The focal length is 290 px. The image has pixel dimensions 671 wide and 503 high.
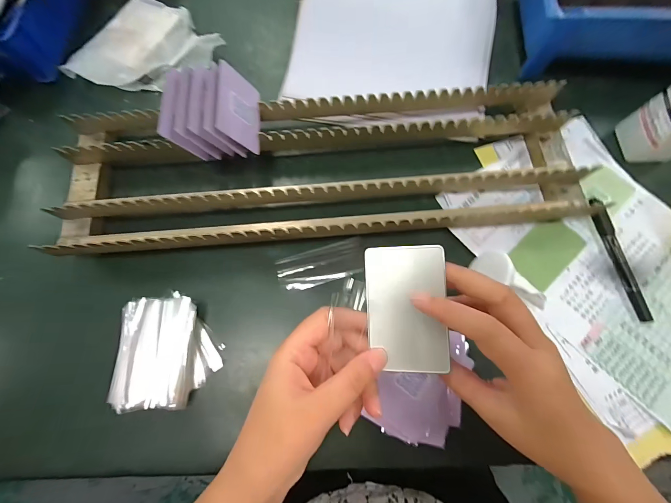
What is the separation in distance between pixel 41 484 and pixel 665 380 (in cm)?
145.6

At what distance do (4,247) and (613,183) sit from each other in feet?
2.381

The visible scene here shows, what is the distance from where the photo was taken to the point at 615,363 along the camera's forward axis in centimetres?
28.6

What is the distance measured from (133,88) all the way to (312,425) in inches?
18.44

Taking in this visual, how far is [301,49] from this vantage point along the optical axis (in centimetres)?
39.5

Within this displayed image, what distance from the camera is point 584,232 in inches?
12.92

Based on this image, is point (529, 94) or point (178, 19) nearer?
point (529, 94)

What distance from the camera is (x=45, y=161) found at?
1.283 ft

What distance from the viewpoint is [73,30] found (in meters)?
0.413

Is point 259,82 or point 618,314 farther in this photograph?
point 259,82

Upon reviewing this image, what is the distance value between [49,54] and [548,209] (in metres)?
0.637

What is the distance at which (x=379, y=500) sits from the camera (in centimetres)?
33.4

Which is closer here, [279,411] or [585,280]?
[279,411]

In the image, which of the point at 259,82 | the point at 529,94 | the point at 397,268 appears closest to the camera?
the point at 397,268

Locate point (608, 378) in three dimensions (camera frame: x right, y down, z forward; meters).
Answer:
(0.265, 0.123, 0.282)

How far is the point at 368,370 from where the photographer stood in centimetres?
19.0

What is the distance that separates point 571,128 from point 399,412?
0.399m

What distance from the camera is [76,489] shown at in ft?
2.895

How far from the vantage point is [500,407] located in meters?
0.191

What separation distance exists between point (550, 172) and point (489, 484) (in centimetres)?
43.1

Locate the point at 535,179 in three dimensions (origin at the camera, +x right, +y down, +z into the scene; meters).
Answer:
(0.210, -0.076, 0.305)

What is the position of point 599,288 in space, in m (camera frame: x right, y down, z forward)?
(0.281, 0.039, 0.309)

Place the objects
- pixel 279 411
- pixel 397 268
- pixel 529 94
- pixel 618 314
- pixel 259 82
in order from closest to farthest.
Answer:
pixel 279 411 → pixel 397 268 → pixel 618 314 → pixel 529 94 → pixel 259 82
